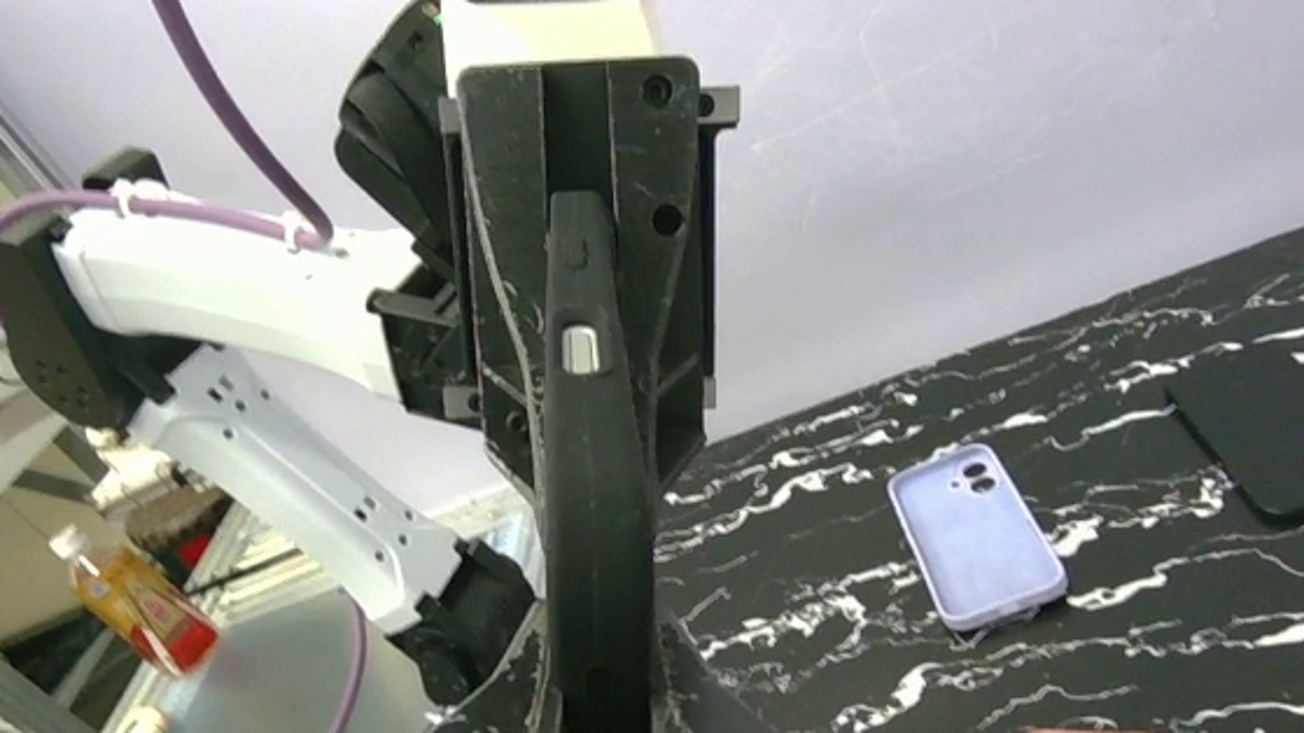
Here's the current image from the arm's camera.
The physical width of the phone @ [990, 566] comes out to 7.6 cm.
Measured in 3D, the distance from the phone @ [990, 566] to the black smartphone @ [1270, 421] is 18.8 cm.
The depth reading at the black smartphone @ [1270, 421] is 55.0 cm.
